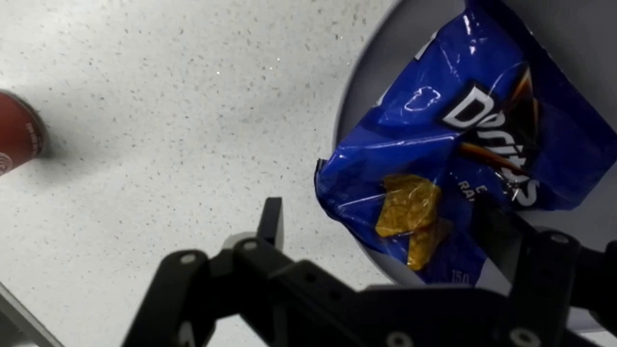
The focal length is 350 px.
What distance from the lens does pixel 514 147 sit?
156 millimetres

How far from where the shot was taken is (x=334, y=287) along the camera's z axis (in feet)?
0.282

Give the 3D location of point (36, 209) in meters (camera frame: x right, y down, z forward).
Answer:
(-0.243, 0.035, 0.312)

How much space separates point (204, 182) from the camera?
0.866ft

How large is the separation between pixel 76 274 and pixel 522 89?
0.401 meters

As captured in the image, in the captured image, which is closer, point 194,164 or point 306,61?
point 306,61

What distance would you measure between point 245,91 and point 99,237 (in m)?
0.207

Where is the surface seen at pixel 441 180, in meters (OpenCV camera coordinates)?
(0.059, 0.005, 0.161)

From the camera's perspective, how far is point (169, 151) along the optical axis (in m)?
0.255

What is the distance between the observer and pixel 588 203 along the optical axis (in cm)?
21.3

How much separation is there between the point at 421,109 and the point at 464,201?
0.053m

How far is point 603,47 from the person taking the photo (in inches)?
6.86

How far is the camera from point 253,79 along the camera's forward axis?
0.715ft

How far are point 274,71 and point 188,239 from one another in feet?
0.545

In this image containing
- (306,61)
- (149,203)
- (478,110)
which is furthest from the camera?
(149,203)

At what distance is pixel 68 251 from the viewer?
33.2 centimetres

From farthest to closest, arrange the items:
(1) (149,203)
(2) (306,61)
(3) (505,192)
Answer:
(1) (149,203) → (2) (306,61) → (3) (505,192)

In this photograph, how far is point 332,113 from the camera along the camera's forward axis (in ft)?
0.720

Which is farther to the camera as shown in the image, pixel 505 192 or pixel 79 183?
pixel 79 183

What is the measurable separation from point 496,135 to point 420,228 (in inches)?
2.13

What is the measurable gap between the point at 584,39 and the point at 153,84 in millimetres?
246

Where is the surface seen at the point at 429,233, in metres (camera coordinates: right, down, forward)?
(0.057, 0.031, 0.171)

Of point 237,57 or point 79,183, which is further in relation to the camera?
point 79,183
